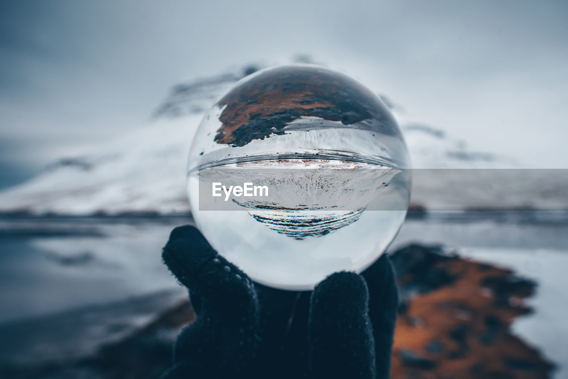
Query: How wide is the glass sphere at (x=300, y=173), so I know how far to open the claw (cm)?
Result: 8 cm
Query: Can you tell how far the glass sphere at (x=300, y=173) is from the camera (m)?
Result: 0.11 m
